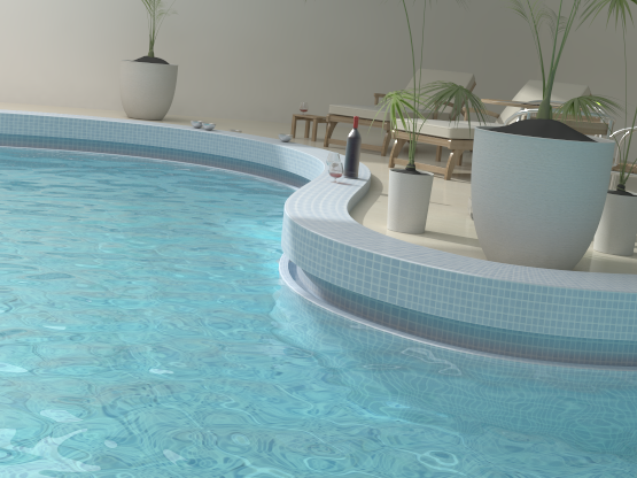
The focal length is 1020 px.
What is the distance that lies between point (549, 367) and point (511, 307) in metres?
0.29

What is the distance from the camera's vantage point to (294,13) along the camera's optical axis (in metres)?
12.7

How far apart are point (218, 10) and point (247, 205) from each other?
5.48m

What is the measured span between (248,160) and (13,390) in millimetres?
6183

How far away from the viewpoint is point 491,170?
4684 mm

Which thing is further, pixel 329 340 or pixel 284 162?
pixel 284 162

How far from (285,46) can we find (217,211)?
19.7 ft

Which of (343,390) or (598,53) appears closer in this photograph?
(343,390)

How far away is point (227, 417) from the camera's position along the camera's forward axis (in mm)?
3324

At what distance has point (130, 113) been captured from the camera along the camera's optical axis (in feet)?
37.5

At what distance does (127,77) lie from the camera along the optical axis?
11.3 metres

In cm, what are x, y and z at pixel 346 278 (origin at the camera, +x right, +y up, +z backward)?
(13, -18, -467)

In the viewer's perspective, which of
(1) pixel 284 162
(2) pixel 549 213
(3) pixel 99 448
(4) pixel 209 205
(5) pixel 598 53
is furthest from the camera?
(5) pixel 598 53

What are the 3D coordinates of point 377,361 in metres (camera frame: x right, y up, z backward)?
(0.23, -0.48, -4.08)

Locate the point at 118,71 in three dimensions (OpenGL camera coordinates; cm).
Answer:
(-244, 204, -1231)

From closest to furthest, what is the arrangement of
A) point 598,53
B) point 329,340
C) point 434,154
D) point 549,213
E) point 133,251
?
point 329,340, point 549,213, point 133,251, point 434,154, point 598,53

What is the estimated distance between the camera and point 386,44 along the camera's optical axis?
43.2 ft

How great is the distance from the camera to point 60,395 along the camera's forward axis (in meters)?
3.37

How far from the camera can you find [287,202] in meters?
5.72

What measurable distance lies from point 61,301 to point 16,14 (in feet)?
27.1

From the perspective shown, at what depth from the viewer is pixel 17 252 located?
17.7 feet

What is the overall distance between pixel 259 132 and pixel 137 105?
1.43m

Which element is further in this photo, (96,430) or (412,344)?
(412,344)
